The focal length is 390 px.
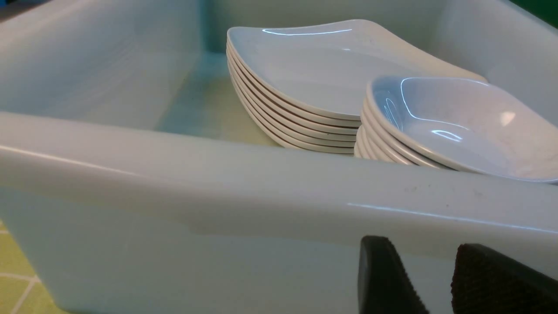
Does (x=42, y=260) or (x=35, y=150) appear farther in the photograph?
(x=42, y=260)

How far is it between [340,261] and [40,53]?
193mm

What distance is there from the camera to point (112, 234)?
16.9 cm

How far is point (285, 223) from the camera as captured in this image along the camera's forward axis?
0.420ft

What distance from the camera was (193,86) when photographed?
50.6 cm

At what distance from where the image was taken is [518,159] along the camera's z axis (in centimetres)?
25.1

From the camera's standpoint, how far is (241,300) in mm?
191

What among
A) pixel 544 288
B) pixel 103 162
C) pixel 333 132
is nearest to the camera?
pixel 544 288

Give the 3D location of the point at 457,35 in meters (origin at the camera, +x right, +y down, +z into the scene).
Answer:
(0.215, -0.155, 0.484)

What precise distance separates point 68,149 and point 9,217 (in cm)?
7.3

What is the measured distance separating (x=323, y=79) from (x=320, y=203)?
328 millimetres

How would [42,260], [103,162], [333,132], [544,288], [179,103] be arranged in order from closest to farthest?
[544,288] < [103,162] < [42,260] < [333,132] < [179,103]

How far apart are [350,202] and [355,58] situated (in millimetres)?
393

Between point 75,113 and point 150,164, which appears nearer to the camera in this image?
point 150,164

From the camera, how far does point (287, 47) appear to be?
1.581 ft

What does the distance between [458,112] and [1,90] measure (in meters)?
0.281

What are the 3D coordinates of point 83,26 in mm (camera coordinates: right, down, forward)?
(-126, -86, 253)

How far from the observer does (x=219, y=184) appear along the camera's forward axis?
0.407ft

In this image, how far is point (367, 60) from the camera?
0.482m

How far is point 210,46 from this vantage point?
0.583m

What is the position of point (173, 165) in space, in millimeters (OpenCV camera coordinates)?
(-35, 1, 128)

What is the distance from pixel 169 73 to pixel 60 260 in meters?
0.290

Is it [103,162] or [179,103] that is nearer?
[103,162]
